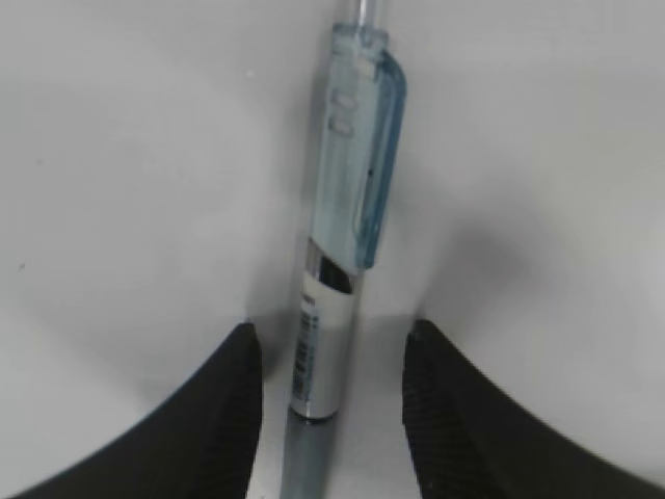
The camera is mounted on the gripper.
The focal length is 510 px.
Query: how much sideways and how much vertical for the gripper to target the pen @ [343, 282]
Use cm. Roughly is fine. Count left and down as positive.
Result: [0, -2]
